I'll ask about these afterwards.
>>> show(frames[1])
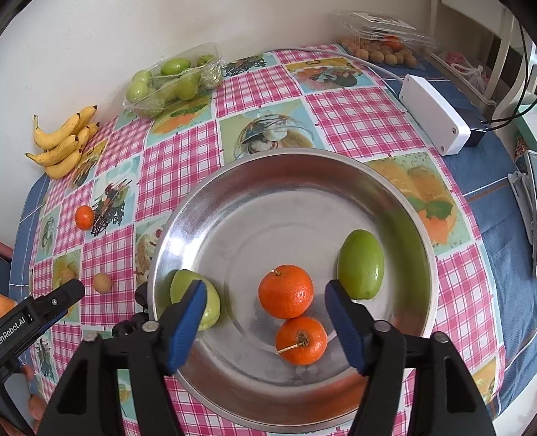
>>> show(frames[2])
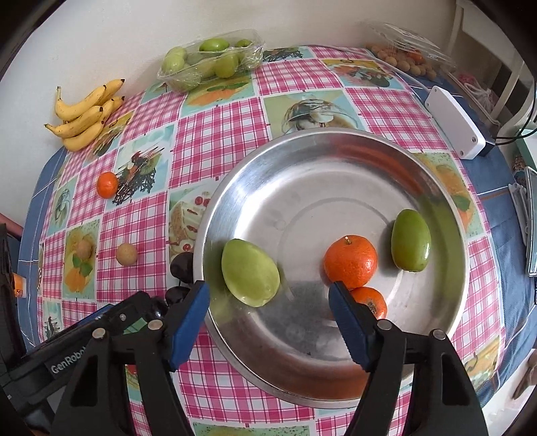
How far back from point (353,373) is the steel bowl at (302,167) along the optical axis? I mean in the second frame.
0.064 m
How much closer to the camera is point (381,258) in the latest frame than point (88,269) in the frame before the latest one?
0.065 m
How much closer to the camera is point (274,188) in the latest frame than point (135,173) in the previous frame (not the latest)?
0.084 m
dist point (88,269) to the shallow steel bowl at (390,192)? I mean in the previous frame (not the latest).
0.375 m
